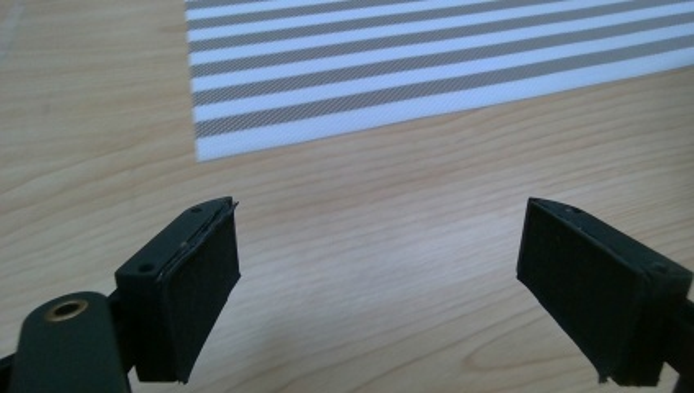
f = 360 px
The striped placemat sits 7.6in from the camera.
